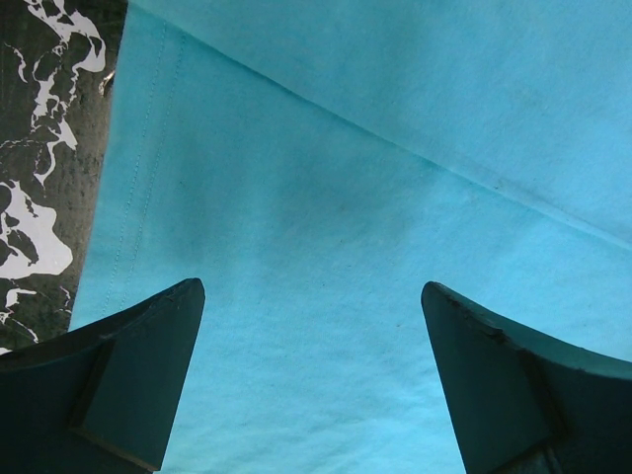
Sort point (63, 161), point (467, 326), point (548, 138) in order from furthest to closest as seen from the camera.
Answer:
point (548, 138) > point (63, 161) > point (467, 326)

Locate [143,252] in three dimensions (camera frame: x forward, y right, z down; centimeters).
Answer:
(15.8, -7.2, 0.5)

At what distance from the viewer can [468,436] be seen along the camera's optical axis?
10.7 centimetres

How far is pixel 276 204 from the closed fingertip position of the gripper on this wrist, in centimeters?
3.8

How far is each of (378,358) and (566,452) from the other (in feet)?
0.459

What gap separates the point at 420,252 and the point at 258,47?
11.0 centimetres

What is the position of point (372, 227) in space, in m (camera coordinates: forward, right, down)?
(0.170, 0.024, -0.006)

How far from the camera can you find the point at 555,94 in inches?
6.16

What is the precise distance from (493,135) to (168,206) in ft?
0.446

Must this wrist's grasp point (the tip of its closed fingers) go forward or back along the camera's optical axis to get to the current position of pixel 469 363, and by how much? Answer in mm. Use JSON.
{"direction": "back", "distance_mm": 43}

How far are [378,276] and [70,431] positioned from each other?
13.6 cm

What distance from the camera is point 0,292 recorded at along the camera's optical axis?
0.156 meters

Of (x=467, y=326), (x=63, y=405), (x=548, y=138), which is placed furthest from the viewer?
(x=548, y=138)

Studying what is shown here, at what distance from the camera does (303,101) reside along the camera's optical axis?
5.59 inches

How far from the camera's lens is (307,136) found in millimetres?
148

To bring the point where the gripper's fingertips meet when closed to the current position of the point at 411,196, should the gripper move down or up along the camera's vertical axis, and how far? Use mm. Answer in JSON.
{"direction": "up", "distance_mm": 39}

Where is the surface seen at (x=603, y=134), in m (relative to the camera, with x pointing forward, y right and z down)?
(0.168, 0.126, -0.047)

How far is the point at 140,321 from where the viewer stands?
98 millimetres

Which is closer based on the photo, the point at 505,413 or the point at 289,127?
the point at 505,413

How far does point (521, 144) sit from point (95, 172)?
172mm

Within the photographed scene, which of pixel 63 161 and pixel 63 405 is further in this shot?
pixel 63 161

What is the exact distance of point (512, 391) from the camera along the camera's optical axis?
0.084m

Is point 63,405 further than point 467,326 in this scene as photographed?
No

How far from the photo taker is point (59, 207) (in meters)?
0.145

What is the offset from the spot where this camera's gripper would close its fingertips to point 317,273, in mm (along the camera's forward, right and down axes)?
(27, 2, -5)

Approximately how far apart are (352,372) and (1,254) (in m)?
0.167

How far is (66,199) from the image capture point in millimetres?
144
